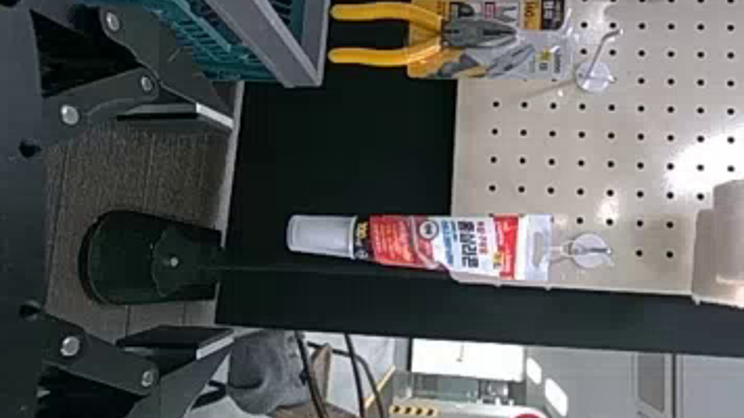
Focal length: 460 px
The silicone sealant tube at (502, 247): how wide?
Around 0.042 m, I'd say.
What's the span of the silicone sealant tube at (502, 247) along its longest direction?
Around 0.212 m long.
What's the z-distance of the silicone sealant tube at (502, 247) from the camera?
Close to 0.361 m.
